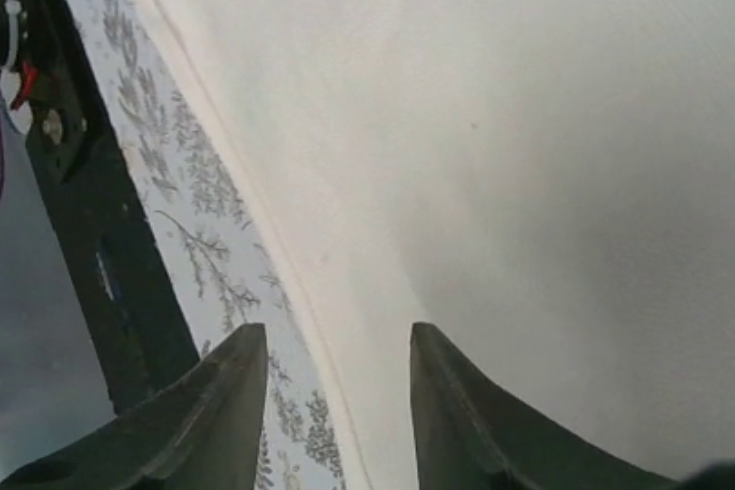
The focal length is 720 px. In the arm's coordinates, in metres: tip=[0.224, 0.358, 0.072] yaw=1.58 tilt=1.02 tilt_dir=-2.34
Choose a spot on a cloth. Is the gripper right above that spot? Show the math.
Cloth: pixel (554, 84)
Where the gripper would land: (507, 287)
Offset right in the image ~ 0.011 m
Offset up in the image ~ 0.052 m
Image right, in the arm's axes = (cos(yaw), sin(yaw)) = (cos(1.58), sin(1.58)) = (-0.009, 1.000)
Image up, in the arm's axes = (-sin(yaw), cos(yaw)) = (-1.000, -0.009)
Move = offset right * image right + offset up * image up = 0.011 * (-0.009, 1.000) + 0.052 * (-1.000, -0.009) = (-0.052, 0.011) m
Target = tip + move = (0.224, 0.358) + (-0.052, 0.011) = (0.172, 0.369) m
Distance to move = sqrt((-0.052)**2 + 0.011**2) = 0.053 m
Lined up (within 0.02 m)? 0.053 >= 0.02, so no
